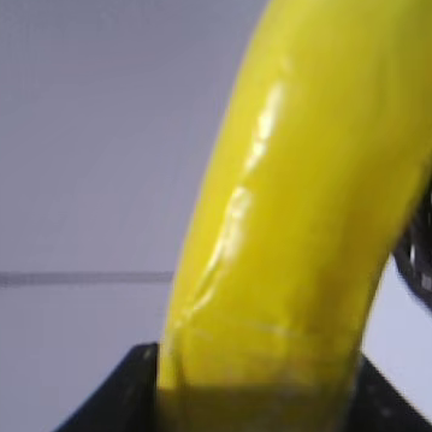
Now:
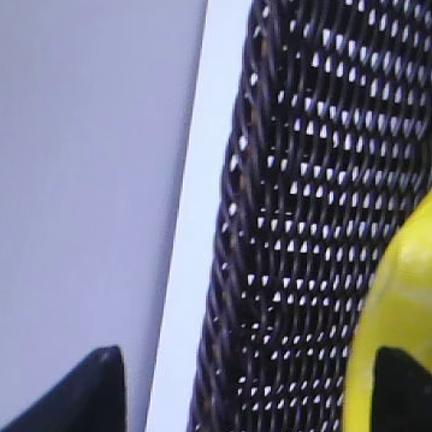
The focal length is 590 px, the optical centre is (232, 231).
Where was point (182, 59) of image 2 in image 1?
out of view
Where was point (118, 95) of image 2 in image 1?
out of view
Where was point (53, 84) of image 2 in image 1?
out of view
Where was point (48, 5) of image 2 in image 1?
out of view
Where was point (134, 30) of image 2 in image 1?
out of view
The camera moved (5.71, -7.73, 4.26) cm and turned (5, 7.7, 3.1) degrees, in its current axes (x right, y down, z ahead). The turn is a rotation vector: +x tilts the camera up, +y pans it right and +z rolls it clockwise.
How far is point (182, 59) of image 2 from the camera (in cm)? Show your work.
In image 1: out of view, so can't triangulate
Depth ≈ 35.5 cm
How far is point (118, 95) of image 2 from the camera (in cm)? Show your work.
In image 1: out of view, so can't triangulate
Depth ≈ 32.9 cm
